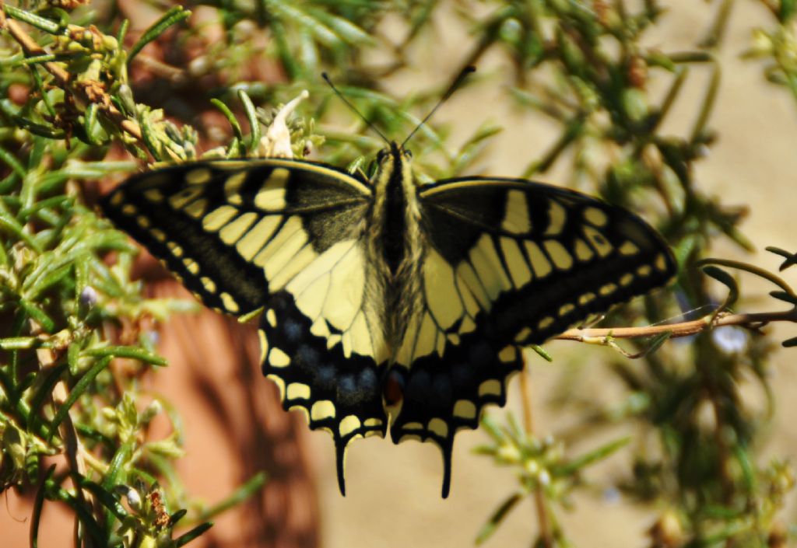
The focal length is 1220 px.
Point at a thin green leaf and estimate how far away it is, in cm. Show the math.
Pixel: (126, 354)
Edges: (83, 350), (167, 361)
Span in pixels = √((167 - 83)² + (361 - 350)²) = 85 px
True span ≈ 1.0 cm
Distance from the camera = focal length · true span / span in pixels = 1220 · 1.0 / 85 = 14.4 cm
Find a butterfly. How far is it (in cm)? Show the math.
Pixel: (388, 278)
Edges: (101, 206), (663, 282)
Span in pixels = √((663 - 101)² + (282 - 206)²) = 567 px
True span ≈ 7.4 cm
Distance from the camera = focal length · true span / span in pixels = 1220 · 7.4 / 567 = 15.9 cm
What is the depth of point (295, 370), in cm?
16.4
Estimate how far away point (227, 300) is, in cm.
15.2
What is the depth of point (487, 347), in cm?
15.6
